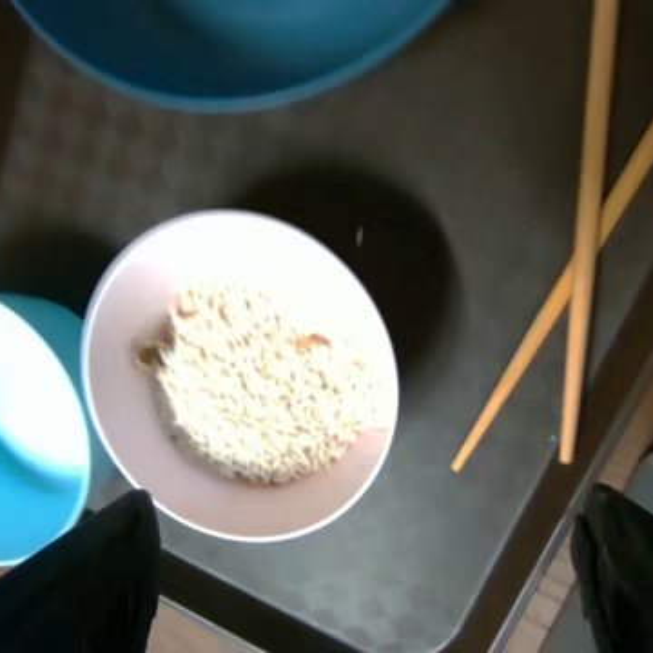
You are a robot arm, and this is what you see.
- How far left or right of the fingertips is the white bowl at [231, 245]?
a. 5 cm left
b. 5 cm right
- a
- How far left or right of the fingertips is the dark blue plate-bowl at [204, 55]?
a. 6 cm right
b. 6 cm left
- b
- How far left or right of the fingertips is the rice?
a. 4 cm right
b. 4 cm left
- b
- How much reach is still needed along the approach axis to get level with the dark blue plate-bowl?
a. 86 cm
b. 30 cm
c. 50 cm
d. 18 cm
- d
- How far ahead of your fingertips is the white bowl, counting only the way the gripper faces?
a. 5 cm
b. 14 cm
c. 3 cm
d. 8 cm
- b
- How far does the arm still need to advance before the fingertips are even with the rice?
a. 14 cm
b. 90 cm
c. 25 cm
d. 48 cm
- a
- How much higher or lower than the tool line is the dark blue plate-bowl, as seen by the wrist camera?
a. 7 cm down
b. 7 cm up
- b
